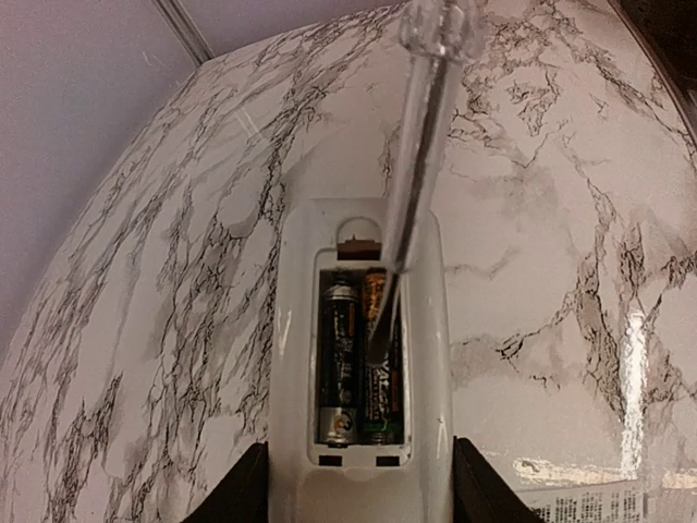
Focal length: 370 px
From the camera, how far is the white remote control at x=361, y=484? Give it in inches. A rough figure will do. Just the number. 3
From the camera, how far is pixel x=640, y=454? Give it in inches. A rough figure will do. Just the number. 4
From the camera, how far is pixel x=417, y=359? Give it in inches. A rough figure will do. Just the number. 4
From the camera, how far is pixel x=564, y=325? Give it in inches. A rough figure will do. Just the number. 6
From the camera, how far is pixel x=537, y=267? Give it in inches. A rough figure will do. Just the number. 7
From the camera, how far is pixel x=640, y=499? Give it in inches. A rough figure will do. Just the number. 4
